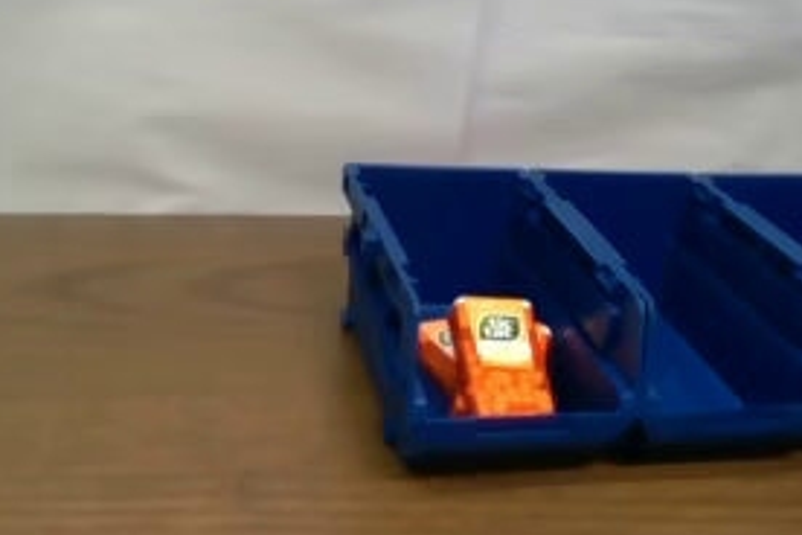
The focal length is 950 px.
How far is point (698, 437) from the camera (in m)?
0.407
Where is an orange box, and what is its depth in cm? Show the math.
Location: (504, 350)
Edges: (457, 356), (547, 356)
Apparent size = 547 - 457 = 90 px
True size ≈ 4.0 cm
Distance from the camera = focal length · true size / apparent size = 950 · 4.0 / 90 = 42.2 cm
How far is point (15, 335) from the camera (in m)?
0.472
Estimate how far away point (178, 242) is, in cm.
57.8
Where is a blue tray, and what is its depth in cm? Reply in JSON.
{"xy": [768, 312], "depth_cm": 45.1}
